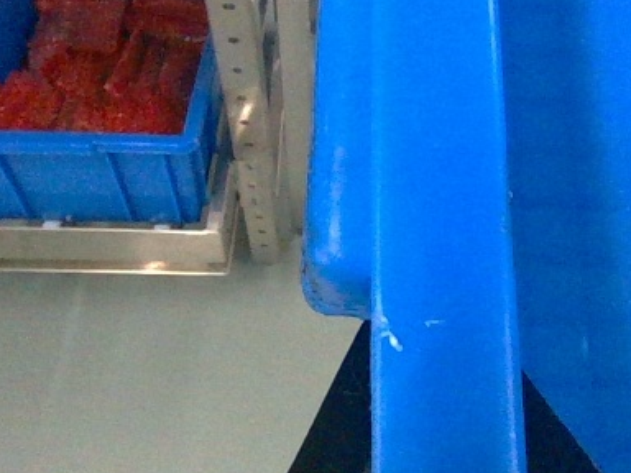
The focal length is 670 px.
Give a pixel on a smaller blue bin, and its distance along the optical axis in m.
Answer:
[76, 138], 0.832 m

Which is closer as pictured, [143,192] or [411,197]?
[411,197]

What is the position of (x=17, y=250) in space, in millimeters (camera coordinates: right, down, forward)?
(-416, 18, 964)

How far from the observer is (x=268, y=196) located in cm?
106.9

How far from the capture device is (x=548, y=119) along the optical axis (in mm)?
246

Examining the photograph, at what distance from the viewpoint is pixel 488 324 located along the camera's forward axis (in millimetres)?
66

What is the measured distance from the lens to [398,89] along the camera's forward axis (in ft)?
0.24

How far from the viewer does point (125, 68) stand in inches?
40.20

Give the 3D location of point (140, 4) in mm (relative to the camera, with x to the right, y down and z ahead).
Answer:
(-283, -379, 1075)

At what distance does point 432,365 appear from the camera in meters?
0.07

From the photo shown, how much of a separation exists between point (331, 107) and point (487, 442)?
4.1 cm

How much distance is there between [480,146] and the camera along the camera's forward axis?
7.0 cm

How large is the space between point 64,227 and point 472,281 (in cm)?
93.6

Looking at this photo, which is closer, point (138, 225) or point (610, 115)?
point (610, 115)

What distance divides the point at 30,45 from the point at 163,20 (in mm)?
208

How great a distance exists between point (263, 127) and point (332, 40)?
86.5 centimetres

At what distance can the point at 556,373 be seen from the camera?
0.22 m

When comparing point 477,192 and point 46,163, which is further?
point 46,163
